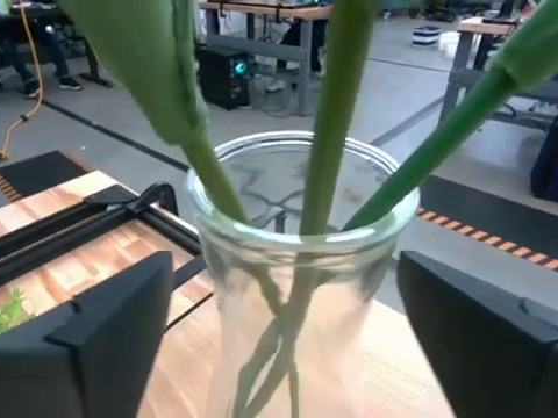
Figure out the distance from the fingertips to the green stem at (495, 87). Tell me briefly. About 2.6 inches.
Vertically, in the tool's frame, how far is it from the tool tip's line to the vase? Tell me briefly. 0.5 inches up relative to the gripper axis.
sideways move needed to align with the vase? Tell me briefly. From here, 0.3 inches left.
Please tell me the depth of the vase as seen from the camera. Tell me briefly. I'd estimate 3.4 inches.
